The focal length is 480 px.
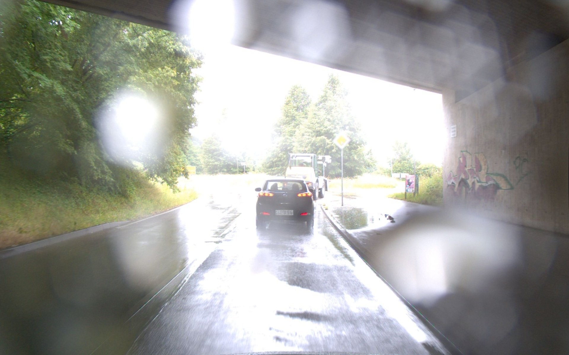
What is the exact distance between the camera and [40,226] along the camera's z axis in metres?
12.1

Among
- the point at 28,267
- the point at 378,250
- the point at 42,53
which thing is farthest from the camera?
the point at 42,53

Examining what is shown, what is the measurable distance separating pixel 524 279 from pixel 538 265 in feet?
3.66

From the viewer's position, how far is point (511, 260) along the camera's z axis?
773cm

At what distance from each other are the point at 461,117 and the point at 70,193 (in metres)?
14.5

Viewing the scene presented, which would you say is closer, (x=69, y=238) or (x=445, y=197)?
(x=69, y=238)

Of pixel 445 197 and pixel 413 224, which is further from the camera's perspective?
pixel 445 197

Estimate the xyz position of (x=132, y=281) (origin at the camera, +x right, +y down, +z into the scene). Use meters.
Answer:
(-2.21, 1.44, 6.73)

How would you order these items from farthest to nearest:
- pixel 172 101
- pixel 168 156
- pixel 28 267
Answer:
1. pixel 168 156
2. pixel 172 101
3. pixel 28 267

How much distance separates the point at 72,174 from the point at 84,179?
1.76 feet

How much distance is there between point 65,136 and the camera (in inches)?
628

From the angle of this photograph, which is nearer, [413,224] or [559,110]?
[559,110]

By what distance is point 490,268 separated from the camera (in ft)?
23.3

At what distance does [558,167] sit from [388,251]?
17.0 feet

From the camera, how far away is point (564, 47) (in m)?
11.0

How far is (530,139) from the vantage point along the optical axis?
12.4m

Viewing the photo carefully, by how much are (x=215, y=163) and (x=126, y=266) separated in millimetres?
68815

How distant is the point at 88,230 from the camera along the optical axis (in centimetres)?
1229

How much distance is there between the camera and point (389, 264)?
7624 mm

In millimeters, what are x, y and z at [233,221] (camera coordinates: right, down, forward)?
(-1780, 1443, 15412)

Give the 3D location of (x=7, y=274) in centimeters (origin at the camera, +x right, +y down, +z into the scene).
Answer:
(-431, 146, 732)

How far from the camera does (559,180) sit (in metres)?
11.2

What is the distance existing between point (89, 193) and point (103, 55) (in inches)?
235
